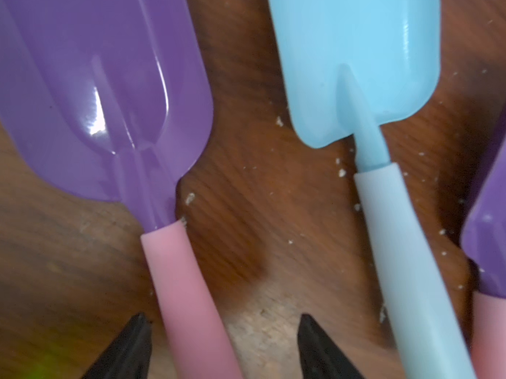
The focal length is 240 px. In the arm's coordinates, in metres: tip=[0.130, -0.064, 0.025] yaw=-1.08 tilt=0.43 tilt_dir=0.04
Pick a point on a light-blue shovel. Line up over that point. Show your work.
Light-blue shovel: pixel (355, 38)
Spot straight below the gripper: (216, 298)
Error right in the image: about 0.063 m
Error up in the image: about 0.103 m
Image right, in the arm's axes = (cos(yaw), sin(yaw)) = (cos(-1.08), sin(-1.08)) = (0.471, -0.882)
Image up, in the arm's axes = (-sin(yaw), cos(yaw)) = (0.882, 0.471)
Move = error right * image right + error up * image up = 0.063 * (0.471, -0.882) + 0.103 * (0.882, 0.471) = (0.121, -0.007) m
New position = tip + move = (0.130, -0.064) + (0.121, -0.007) = (0.251, -0.071) m
Length of the move = sqrt(0.121^2 + (-0.007)^2) = 0.121 m
Lined up to begin with (within 0.02 m)? 0.121 >= 0.02, so no
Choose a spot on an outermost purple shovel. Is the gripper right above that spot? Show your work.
Outermost purple shovel: pixel (82, 67)
Spot straight below the gripper: (216, 298)
Error right in the image: about -0.049 m
Error up in the image: about 0.086 m
Image right, in the arm's axes = (cos(yaw), sin(yaw)) = (cos(-1.08), sin(-1.08)) = (0.471, -0.882)
Image up, in the arm's axes = (-sin(yaw), cos(yaw)) = (0.882, 0.471)
Move = error right * image right + error up * image up = -0.049 * (0.471, -0.882) + 0.086 * (0.882, 0.471) = (0.053, 0.084) m
New position = tip + move = (0.130, -0.064) + (0.053, 0.084) = (0.183, 0.020) m
Length of the move = sqrt(0.053^2 + 0.084^2) = 0.099 m
Lined up (within 0.02 m)? 0.099 >= 0.02, so no
